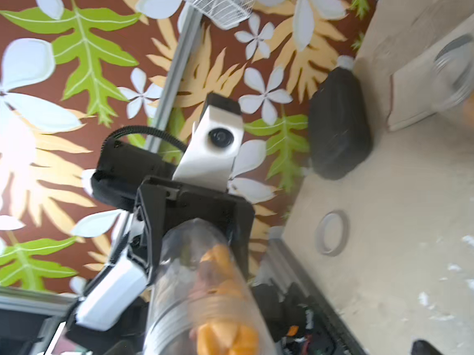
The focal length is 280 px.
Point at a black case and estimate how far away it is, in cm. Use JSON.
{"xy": [339, 132], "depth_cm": 57.6}
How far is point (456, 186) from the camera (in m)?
0.40
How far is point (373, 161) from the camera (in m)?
0.56
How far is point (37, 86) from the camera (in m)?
0.57
